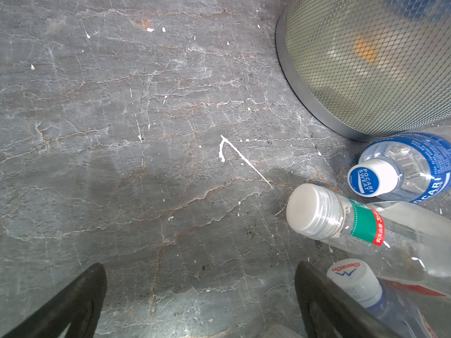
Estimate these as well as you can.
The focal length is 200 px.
If I nudge the gripper to the left, will it move toward the bird-labelled bottle near (419, 251)? (Y/N)
N
Which side of the blue-labelled bottle near (411, 165) are the jaws on in the picture, left or right?
left
To bring the bird-labelled bottle near (419, 251) over to the blue-labelled bottle near (411, 165), does the robot need to move it down or up in the image?
up
Is advancing the gripper 0.019 m enough to take its fingertips past the bird-labelled bottle near (419, 251)? (Y/N)
N
